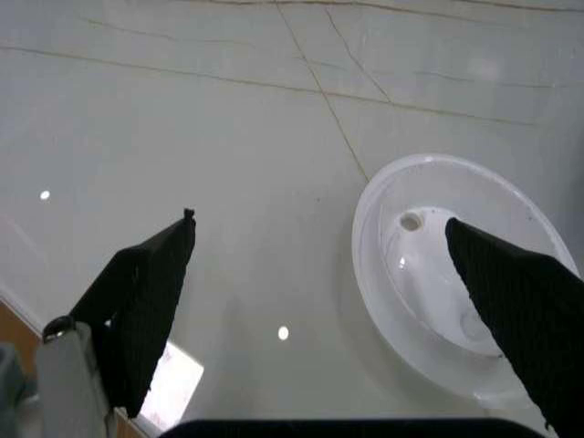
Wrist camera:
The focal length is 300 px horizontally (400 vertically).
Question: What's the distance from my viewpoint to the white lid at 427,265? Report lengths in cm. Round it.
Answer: approx. 14 centimeters

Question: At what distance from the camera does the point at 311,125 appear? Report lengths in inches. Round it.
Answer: approx. 8 inches

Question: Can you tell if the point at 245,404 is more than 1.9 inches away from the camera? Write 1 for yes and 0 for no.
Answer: 1

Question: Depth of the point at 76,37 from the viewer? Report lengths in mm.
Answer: approx. 263 millimeters

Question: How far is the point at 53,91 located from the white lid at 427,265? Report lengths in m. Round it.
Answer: approx. 0.27 meters

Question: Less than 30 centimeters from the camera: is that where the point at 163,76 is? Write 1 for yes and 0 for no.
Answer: 1

